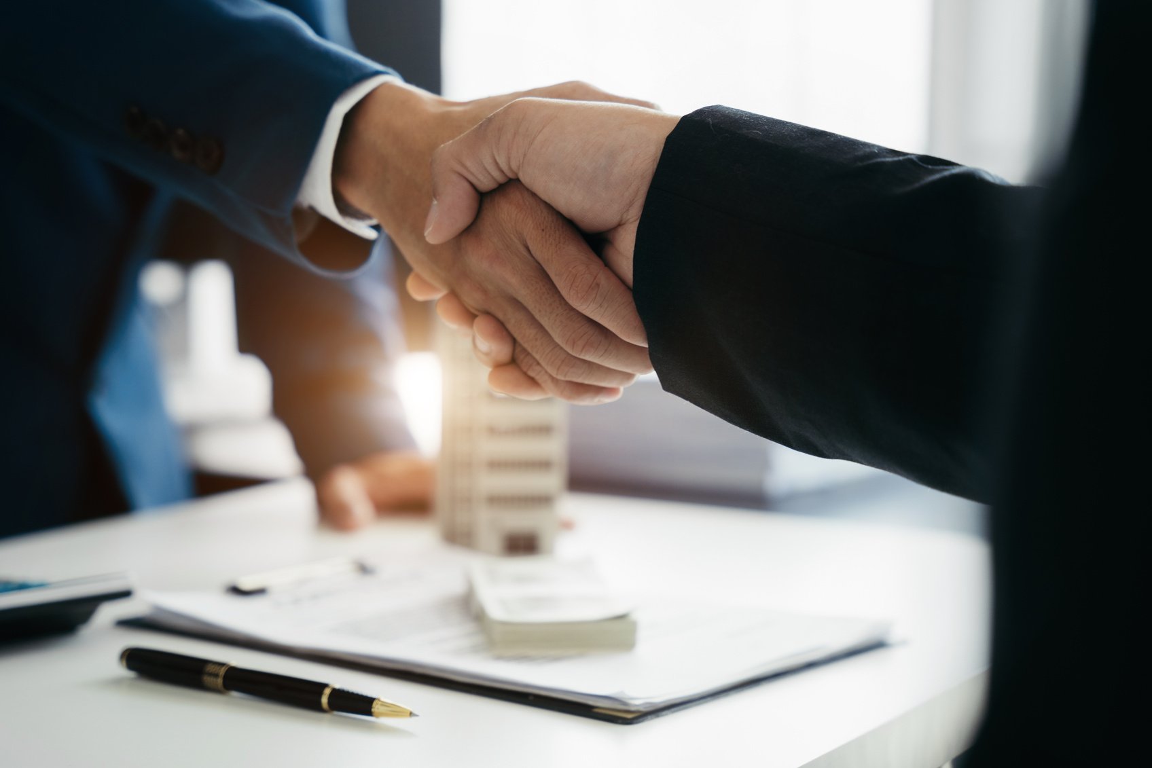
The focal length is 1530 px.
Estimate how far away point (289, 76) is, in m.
0.780
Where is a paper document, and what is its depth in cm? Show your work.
Pixel: (458, 645)
Endpoints: (158, 610), (872, 645)
Span in pixels = √((872 − 158)² + (645 − 610)²) = 715 px
Actual span ≈ 31.7 cm
Distance from the camera = focal length × actual span ÷ span in pixels = 1530 × 31.7 ÷ 715 = 67.8 cm
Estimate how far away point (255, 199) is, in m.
0.793
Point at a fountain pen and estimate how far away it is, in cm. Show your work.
Pixel: (253, 683)
Endpoints: (120, 658), (415, 715)
Span in pixels = √((415 − 120)² + (715 − 658)²) = 300 px
Actual span ≈ 12.0 cm
Distance from the camera = focal length × actual span ÷ span in pixels = 1530 × 12.0 ÷ 300 = 61.2 cm
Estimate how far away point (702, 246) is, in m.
0.614
